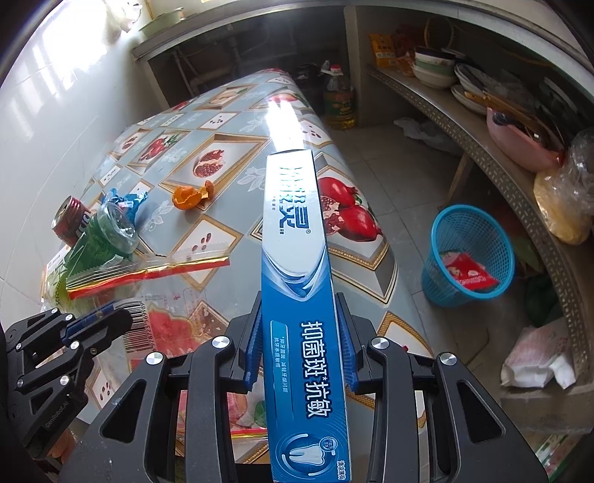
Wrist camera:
(1) Am I right that the surface at (410, 295) is closer to the camera than the surface at (235, 385), or not?
Solution: No
(2) Which of the surface at (442, 338) and the surface at (393, 115) is the camera farther from?
Solution: The surface at (393, 115)
(3) Give me the range from the camera to the surface at (366, 288). (in cm)
Solution: 16 cm
(4) Could you estimate how far the surface at (150, 111) is from the camera, in cm?
Solution: 76 cm
(5) Estimate the distance that separates the surface at (393, 115) and the surface at (150, 111). (in cm)
Solution: 121 cm
